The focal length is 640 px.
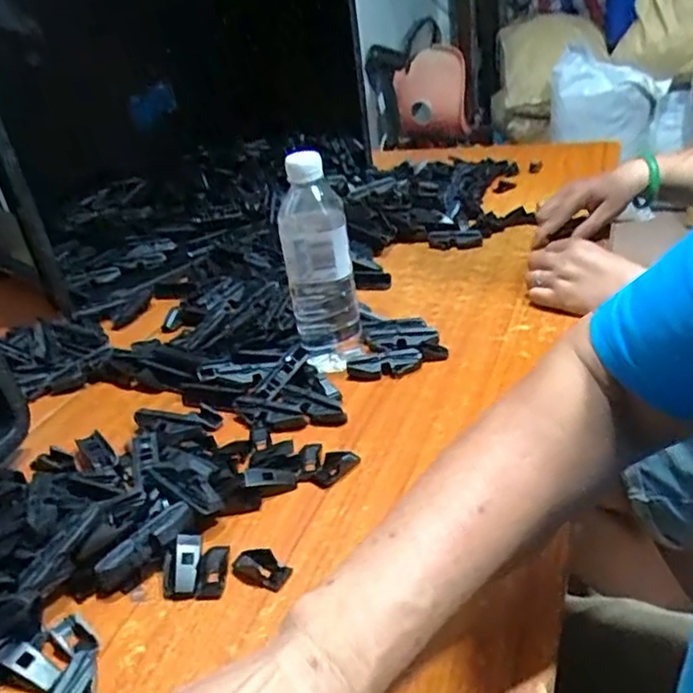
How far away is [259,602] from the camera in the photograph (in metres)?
0.42

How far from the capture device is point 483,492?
1.052ft

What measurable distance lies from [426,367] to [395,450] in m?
0.13

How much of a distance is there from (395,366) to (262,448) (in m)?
0.16

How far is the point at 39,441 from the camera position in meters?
0.61

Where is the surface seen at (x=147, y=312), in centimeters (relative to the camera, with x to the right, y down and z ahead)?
(-26.0, -4.5, 83.4)

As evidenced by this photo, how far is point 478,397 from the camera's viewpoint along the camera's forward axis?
58.3 cm

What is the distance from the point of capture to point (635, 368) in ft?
1.05

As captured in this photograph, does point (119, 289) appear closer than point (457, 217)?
Yes

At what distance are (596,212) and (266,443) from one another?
22.11 inches

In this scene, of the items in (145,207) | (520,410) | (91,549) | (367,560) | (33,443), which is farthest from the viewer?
(145,207)

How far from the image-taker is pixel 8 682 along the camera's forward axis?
0.39 m

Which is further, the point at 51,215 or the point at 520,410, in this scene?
the point at 51,215

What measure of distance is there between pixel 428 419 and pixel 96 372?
1.202 feet

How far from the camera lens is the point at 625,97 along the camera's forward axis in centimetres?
257.0

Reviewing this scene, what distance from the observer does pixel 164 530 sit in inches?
17.69

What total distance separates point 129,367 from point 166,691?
0.39 m

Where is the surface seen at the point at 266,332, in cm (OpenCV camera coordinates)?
(-8.9, -1.6, 70.6)

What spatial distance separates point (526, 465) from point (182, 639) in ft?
0.79

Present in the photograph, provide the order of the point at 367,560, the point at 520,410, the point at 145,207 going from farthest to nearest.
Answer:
the point at 145,207
the point at 520,410
the point at 367,560

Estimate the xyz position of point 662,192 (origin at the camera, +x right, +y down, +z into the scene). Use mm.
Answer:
(434, -211, 875)

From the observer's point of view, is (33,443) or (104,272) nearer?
(33,443)

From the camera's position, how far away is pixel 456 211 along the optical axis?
0.99 metres
